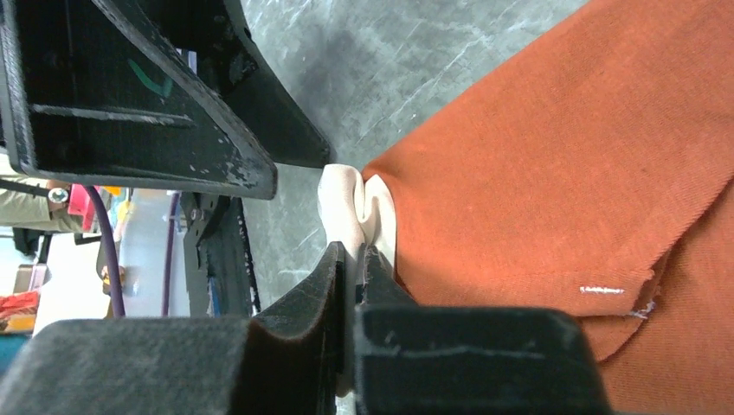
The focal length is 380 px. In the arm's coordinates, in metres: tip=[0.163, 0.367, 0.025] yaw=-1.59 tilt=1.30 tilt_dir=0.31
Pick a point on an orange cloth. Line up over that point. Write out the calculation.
Orange cloth: at (559, 181)
Spot straight below the gripper: (378, 255)
Error right in the image ≈ 0.076 m
Error up in the image ≈ 0.011 m
Image right, in the arm's axes = (cos(yaw), sin(yaw)) = (cos(-1.59), sin(-1.59)) = (-0.019, -1.000)
Image up, in the arm's axes = (-sin(yaw), cos(yaw)) = (1.000, -0.019)
Move = error right * image right + error up * image up = 0.076 * (-0.019, -1.000) + 0.011 * (1.000, -0.019) = (0.010, -0.076) m
New position = tip + move = (0.163, 0.367) + (0.010, -0.076) = (0.173, 0.291) m
Length of the move = sqrt(0.010^2 + (-0.076)^2) = 0.077 m
Lined up already (within 0.02 m)? 0.077 >= 0.02, so no
